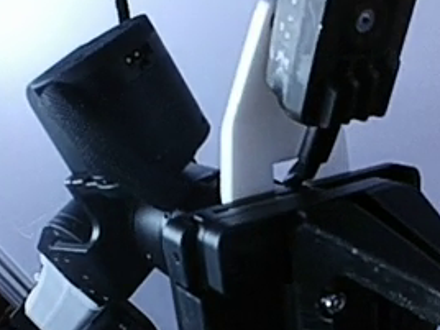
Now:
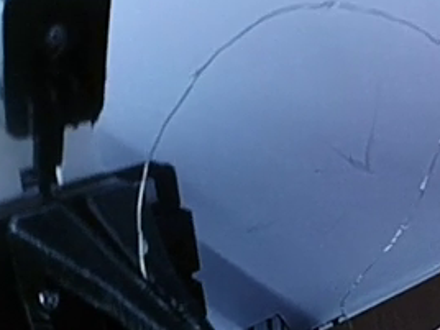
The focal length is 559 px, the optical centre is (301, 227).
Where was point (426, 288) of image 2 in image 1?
out of view
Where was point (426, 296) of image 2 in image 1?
out of view
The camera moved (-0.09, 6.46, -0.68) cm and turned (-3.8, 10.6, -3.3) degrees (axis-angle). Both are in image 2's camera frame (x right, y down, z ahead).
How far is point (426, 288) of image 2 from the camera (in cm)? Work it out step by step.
Same point in image 1: out of view, so can't triangulate
Depth by eye ≈ 67.9 cm
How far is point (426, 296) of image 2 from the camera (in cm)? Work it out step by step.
Same point in image 1: out of view, so can't triangulate
Depth by eye ≈ 67.1 cm
